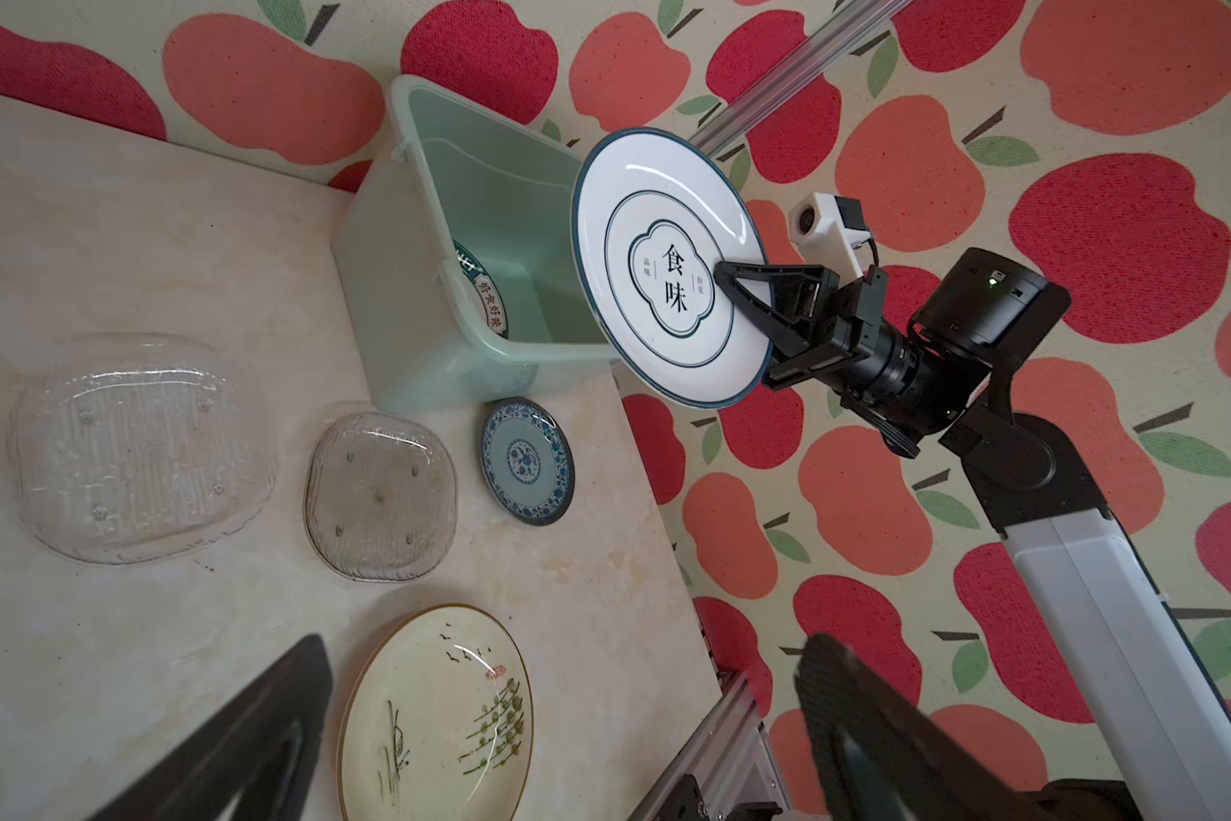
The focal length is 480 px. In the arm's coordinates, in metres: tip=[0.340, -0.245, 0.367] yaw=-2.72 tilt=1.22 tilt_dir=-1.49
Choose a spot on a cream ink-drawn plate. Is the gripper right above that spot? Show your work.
Cream ink-drawn plate: pixel (435, 750)
Where the gripper would land: (182, 727)
Offset right in the image ≈ 0.186 m
Offset up in the image ≈ -0.013 m
Image right, in the arm's axes = (cos(yaw), sin(yaw)) = (cos(-2.72), sin(-2.72)) = (-0.912, -0.409)
Image up, in the arm's axes = (-sin(yaw), cos(yaw)) = (0.409, -0.912)
Move = offset right × image right + offset up × image up = 0.186 × (-0.912, -0.409) + (-0.013) × (0.409, -0.912) = (-0.175, -0.064) m
Target = tip + move = (0.340, -0.245) + (-0.175, -0.064) = (0.165, -0.309) m
Distance to move = √((-0.175)² + (-0.064)²) = 0.186 m
Lined up (within 0.02 m)? 0.186 ≥ 0.02, so no
